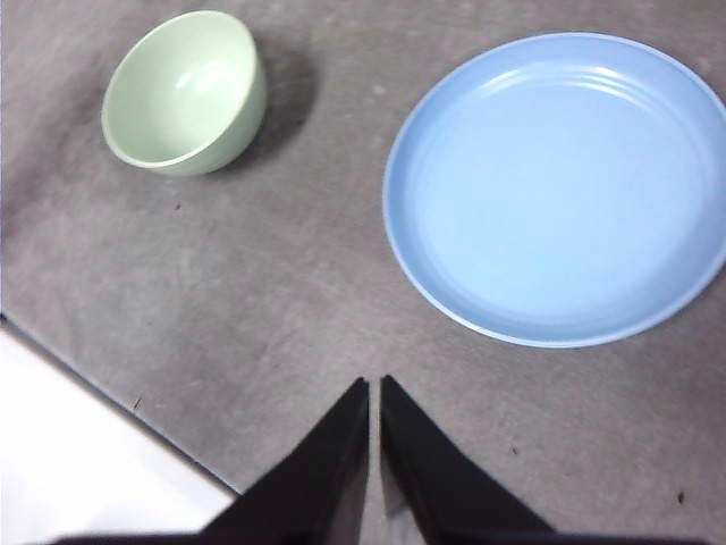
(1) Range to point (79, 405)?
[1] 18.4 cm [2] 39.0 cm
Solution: 2
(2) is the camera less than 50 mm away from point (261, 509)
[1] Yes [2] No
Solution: 2
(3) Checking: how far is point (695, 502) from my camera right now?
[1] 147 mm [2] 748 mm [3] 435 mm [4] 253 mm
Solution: 4
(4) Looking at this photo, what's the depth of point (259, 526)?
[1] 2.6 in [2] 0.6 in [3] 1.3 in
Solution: 1
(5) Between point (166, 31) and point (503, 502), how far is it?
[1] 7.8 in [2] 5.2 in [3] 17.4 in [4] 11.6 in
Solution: 3
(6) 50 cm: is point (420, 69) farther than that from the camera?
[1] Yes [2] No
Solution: 2
